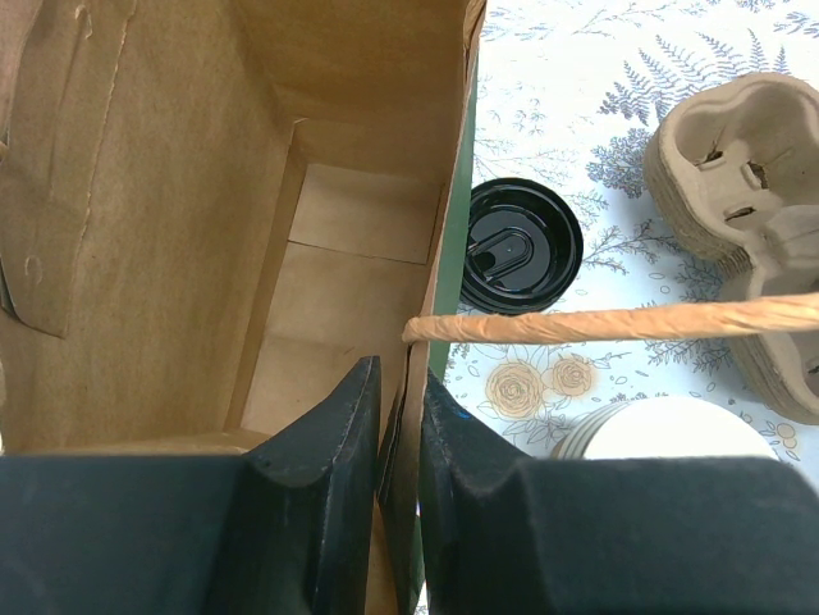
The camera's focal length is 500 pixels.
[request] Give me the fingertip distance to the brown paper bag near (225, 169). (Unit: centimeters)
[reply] Approx. 15 cm.
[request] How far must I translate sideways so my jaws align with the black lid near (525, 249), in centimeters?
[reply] Right by 9 cm.
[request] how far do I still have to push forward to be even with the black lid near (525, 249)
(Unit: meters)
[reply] Approx. 0.17 m.
